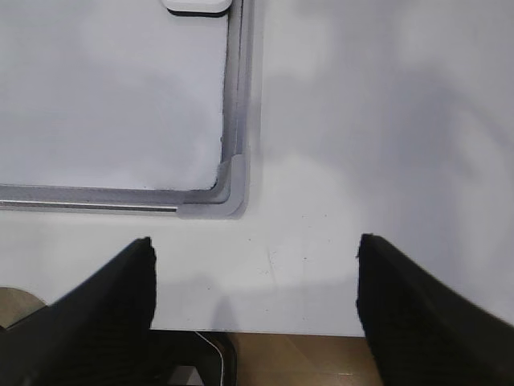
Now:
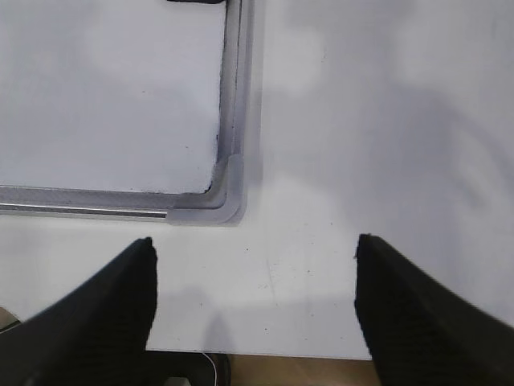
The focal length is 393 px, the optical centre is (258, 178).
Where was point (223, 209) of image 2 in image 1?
[227, 204]
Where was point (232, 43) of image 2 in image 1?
[233, 53]
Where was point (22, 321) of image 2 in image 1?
[49, 306]
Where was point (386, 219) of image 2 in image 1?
[375, 210]
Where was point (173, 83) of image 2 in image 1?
[180, 90]
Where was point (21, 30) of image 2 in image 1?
[41, 44]
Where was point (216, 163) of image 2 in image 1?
[220, 163]
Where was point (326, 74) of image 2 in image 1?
[320, 79]
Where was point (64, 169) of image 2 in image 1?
[84, 169]
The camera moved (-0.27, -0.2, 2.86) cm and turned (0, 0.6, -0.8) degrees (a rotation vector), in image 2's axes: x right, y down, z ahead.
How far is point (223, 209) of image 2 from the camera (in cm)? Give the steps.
In image 1: (227, 204)
Lens distortion: small
Without the rotation = (227, 204) rotated by (0, -0.6, 0.8) degrees = (222, 204)
Disparity in y = 204 - 209 = -5 px, too small to triangulate
Estimated depth ≈ 25.9 cm
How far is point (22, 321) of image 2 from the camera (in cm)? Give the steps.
In image 1: (49, 306)
Lens distortion: small
Without the rotation = (49, 306) rotated by (0, -0.6, 0.8) degrees = (42, 304)
Disparity in x = 42 - 22 = 20 px
Pixels from centre = 42 - 258 = -216 px
Depth = (focal length · move right - pixels from centre · move ahead) / disparity = (393 · (-0.27) - (-216) · 2.86) / 20 = (-106.11 - (-617.76)) / 20 = 511.65 / 20 = 25.6 cm
